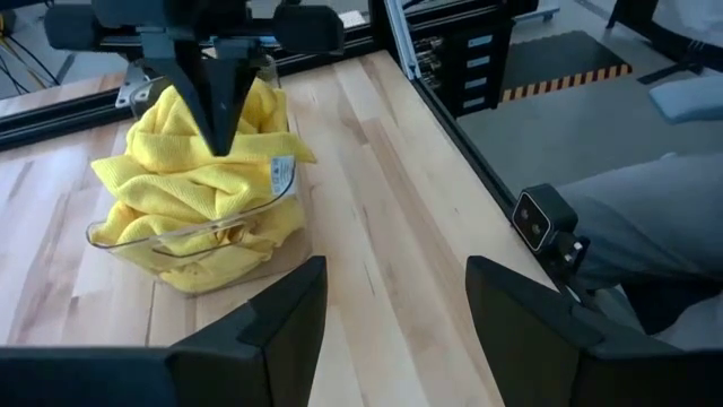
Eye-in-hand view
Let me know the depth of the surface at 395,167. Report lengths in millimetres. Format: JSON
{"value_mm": 435}
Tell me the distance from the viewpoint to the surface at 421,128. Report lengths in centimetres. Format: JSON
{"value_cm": 47.6}
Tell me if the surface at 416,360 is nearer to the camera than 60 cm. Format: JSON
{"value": true}
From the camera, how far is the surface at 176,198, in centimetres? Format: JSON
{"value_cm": 29.9}
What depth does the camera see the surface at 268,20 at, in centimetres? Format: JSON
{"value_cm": 23.6}
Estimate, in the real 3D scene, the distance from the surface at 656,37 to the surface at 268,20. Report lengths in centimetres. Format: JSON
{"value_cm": 262.9}
